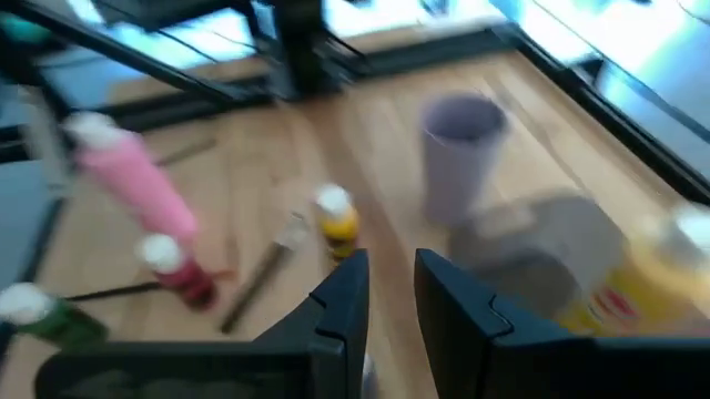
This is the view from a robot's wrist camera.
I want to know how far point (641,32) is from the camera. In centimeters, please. 220
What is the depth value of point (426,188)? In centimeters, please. 37
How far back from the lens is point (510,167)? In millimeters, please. 445
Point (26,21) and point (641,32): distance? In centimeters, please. 289
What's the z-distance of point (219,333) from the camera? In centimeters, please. 34
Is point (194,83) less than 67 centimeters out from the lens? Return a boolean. True
